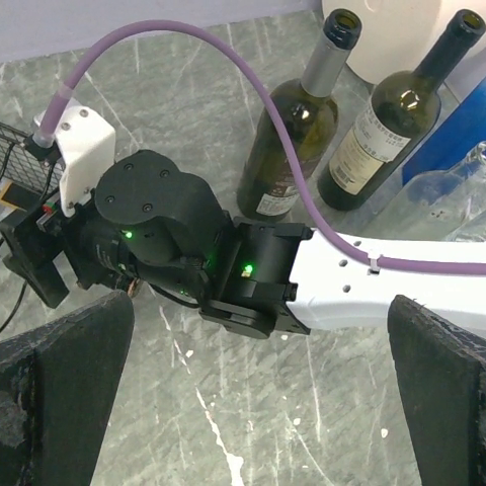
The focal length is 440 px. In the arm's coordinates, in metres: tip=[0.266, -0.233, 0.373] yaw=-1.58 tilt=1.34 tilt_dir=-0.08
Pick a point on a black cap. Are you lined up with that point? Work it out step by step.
Black cap: pixel (342, 24)
Going straight down, the gripper lands at: (182, 401)
Gap right in the picture: about 0.073 m
Gap up in the picture: about 0.242 m
Picture right, in the arm's axes = (cos(yaw), sin(yaw)) = (cos(-1.58), sin(-1.58)) = (-0.009, -1.000)
Picture up, in the arm's axes = (-sin(yaw), cos(yaw)) = (1.000, -0.009)
Move = gap right * picture right + gap up * picture up = 0.073 * (-0.009, -1.000) + 0.242 * (1.000, -0.009) = (0.241, -0.075) m
Target = tip + move = (0.266, -0.233) + (0.241, -0.075) = (0.507, -0.308) m
Distance to move = sqrt(0.241^2 + (-0.075)^2) = 0.252 m
Lined up (within 0.02 m)? 0.252 >= 0.02, so no
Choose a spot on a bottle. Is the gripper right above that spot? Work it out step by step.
Bottle: pixel (396, 120)
Going straight down, the gripper lands at: (182, 401)
Gap right in the picture: about 0.175 m
Gap up in the picture: about 0.259 m
Picture right, in the arm's axes = (cos(yaw), sin(yaw)) = (cos(-1.58), sin(-1.58)) = (-0.009, -1.000)
Picture up, in the arm's axes = (-sin(yaw), cos(yaw)) = (1.000, -0.009)
Move = gap right * picture right + gap up * picture up = 0.175 * (-0.009, -1.000) + 0.259 * (1.000, -0.009) = (0.257, -0.177) m
Target = tip + move = (0.266, -0.233) + (0.257, -0.177) = (0.523, -0.410) m
Distance to move = sqrt(0.257^2 + (-0.177)^2) = 0.312 m
Lined up (within 0.02 m)? 0.312 >= 0.02, so no
